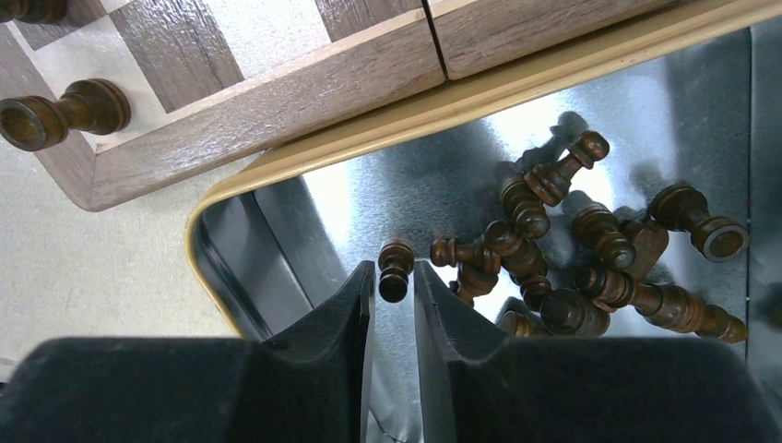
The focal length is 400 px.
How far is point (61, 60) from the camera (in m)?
0.12
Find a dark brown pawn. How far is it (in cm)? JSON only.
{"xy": [680, 205], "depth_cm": 14.3}
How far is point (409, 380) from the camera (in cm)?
20.7
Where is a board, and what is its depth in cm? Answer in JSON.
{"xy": [240, 73], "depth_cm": 12.2}
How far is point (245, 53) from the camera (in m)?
0.12
